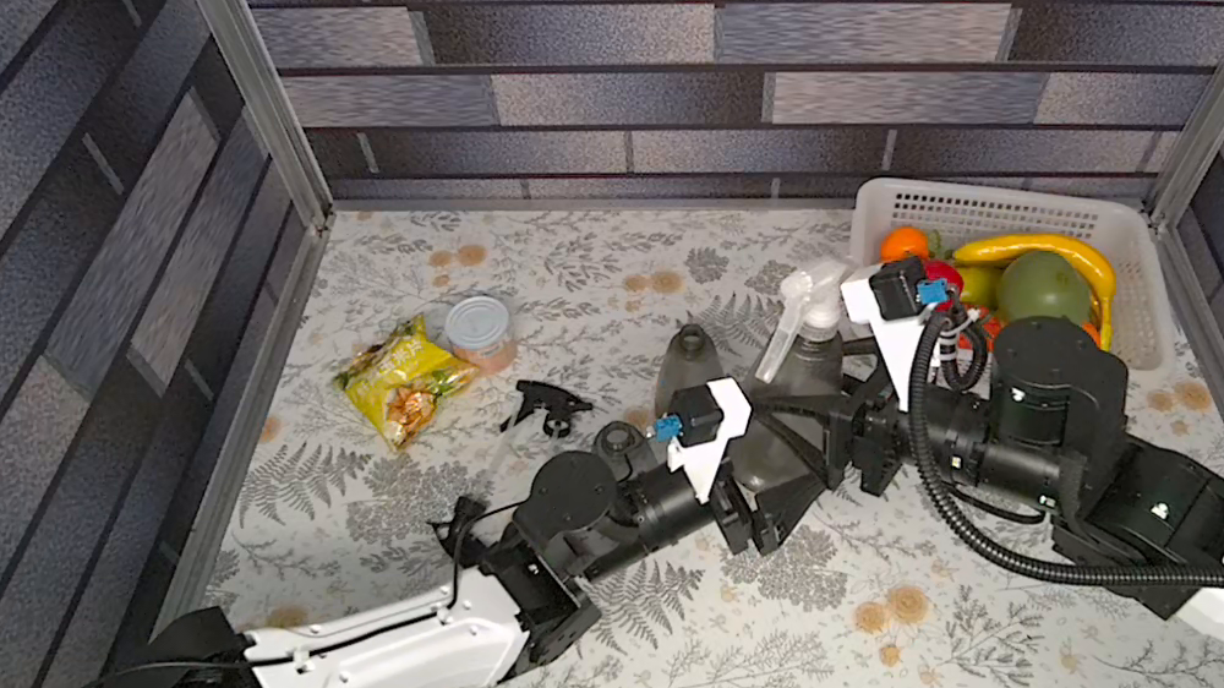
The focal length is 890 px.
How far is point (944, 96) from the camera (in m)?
1.151
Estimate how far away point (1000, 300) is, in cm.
102.2
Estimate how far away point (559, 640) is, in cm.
62.1
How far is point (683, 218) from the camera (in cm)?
122.5
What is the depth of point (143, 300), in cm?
89.5
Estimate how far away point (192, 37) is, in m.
0.988
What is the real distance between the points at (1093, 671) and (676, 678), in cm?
39.9
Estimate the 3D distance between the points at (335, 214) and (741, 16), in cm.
62.7
